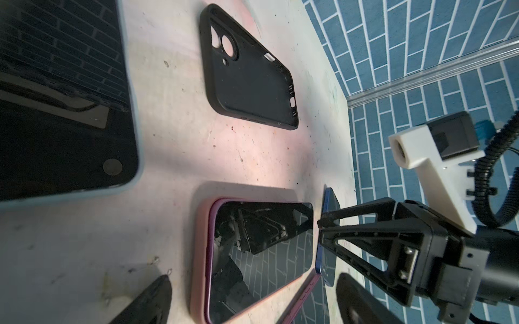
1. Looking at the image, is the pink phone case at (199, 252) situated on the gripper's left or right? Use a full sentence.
In this image, the pink phone case at (199, 252) sits on the gripper's left.
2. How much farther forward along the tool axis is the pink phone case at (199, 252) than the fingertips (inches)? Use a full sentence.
The approach depth from the fingertips to the pink phone case at (199, 252) is about 0.7 in.
